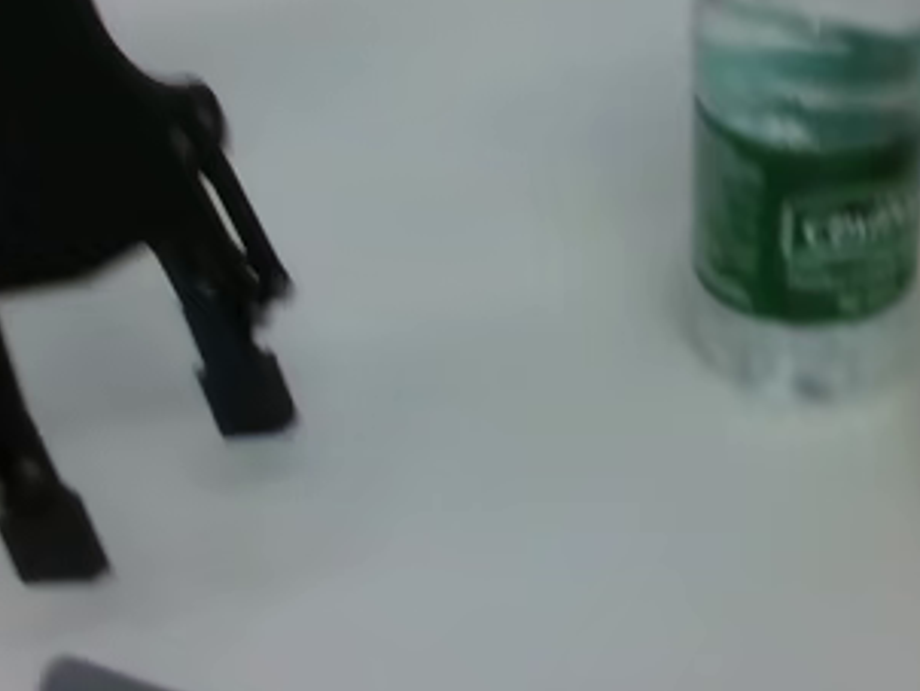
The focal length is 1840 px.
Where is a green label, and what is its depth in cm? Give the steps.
Position in the image: (808, 235)
Opposite edges: (696, 208), (917, 232)
Apparent size = √((917 − 696)² + (232 − 208)²) = 222 px
True size ≈ 5.5 cm
Distance = focal length × true size / apparent size = 1840 × 5.5 / 222 = 45.6 cm
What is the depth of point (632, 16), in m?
0.65
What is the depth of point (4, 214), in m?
0.35
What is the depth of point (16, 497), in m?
0.37
